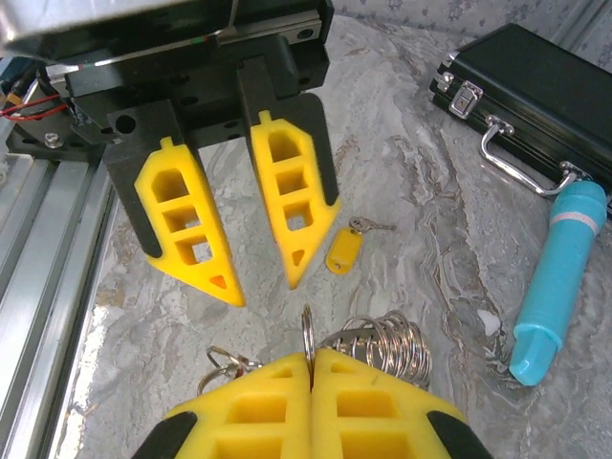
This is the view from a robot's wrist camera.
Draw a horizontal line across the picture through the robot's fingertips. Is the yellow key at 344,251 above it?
Yes.
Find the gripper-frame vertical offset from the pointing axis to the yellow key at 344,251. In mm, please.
Move the gripper 74 mm down.
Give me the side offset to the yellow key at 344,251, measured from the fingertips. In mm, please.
30 mm right or so.
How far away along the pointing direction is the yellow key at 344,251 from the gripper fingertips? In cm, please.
19.9 cm.
